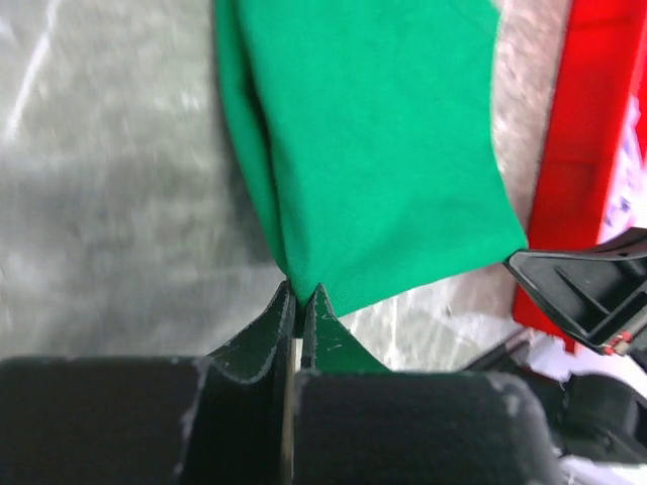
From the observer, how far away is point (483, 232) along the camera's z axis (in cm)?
25.7

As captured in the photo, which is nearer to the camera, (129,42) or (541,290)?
(129,42)

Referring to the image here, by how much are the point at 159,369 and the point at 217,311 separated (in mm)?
150

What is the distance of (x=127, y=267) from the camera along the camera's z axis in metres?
0.146

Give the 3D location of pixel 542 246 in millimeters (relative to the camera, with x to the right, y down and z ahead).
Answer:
(261, 1, 465)

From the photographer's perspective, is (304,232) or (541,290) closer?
(304,232)

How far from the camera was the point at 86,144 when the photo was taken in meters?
0.128

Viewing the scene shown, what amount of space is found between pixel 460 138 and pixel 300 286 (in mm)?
191

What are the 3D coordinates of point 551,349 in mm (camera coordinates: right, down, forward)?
(414, 188, 707)

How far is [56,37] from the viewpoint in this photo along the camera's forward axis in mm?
117

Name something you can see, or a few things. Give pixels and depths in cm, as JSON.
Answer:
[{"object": "tray", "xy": [566, 152], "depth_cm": 44.2}, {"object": "green shirt", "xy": [374, 132], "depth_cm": 21.4}]

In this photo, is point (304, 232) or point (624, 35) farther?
point (624, 35)

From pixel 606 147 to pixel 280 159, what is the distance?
40.5 centimetres

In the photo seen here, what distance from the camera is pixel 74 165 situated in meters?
0.127

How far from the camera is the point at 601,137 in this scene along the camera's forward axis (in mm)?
414

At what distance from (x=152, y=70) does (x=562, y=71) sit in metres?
0.474

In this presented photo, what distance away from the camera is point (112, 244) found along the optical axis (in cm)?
14.0

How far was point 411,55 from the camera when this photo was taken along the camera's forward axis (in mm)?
228
